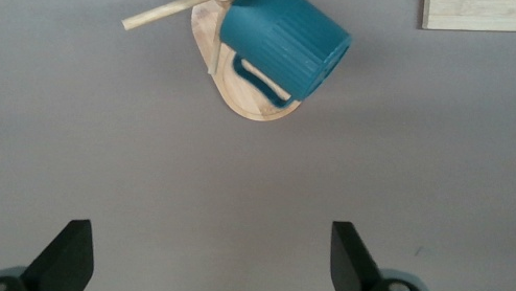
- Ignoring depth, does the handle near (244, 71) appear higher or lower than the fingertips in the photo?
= higher
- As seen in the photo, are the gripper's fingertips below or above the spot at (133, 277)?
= above
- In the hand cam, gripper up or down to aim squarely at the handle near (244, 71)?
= up
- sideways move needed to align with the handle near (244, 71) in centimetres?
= right by 1.7
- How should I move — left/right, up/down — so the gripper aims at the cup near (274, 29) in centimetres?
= right by 4.1 and up by 9.9
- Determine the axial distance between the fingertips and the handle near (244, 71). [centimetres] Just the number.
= 23.5
